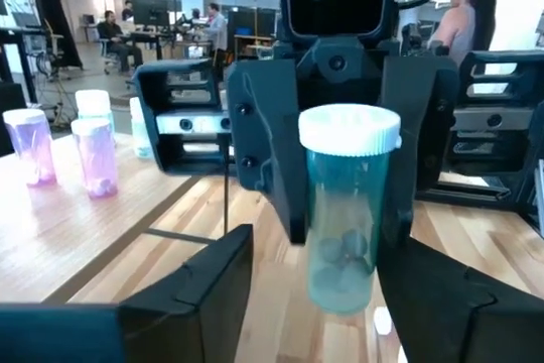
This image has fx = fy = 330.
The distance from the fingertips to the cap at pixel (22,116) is 278 mm.
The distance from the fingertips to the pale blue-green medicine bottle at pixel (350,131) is 44 mm.
